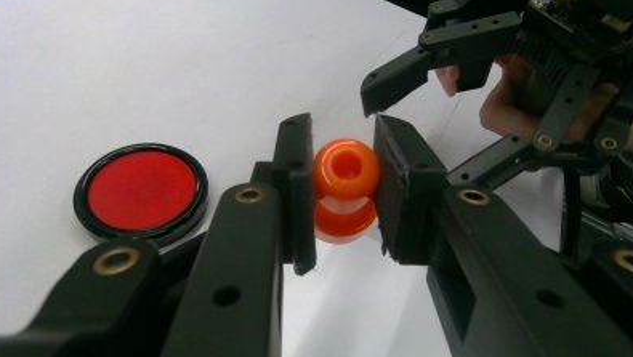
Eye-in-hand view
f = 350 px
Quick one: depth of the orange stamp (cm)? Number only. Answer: 9.9
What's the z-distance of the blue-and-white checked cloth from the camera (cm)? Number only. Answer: No blue-and-white checked cloth in view
